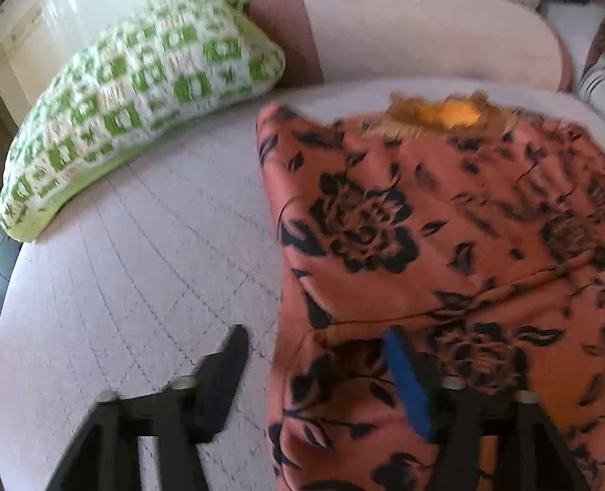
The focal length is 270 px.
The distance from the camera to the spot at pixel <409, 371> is 8.0 centimetres.
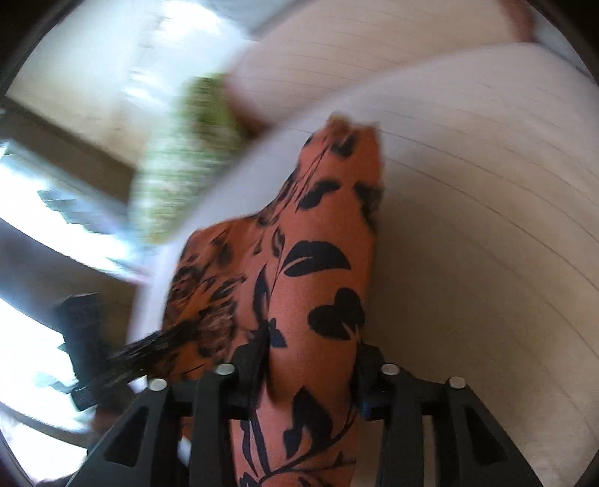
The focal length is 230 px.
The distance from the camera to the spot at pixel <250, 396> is 7.1 centimetres.
